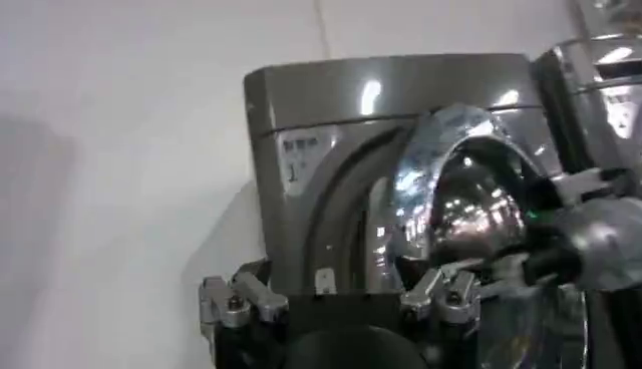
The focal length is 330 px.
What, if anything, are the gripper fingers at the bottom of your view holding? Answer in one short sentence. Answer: They don't appear to be holding anything.
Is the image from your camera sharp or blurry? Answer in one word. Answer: Blurry
Estimate depth: pixel [151, 283]. Answer: about 1.44 metres
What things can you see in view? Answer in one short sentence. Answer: I see a grey front-loading machine with a shiny round door, part of another machine beside it, a white wall, and robotic gripper parts.
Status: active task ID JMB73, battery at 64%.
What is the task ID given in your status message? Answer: The task ID is JMB73.
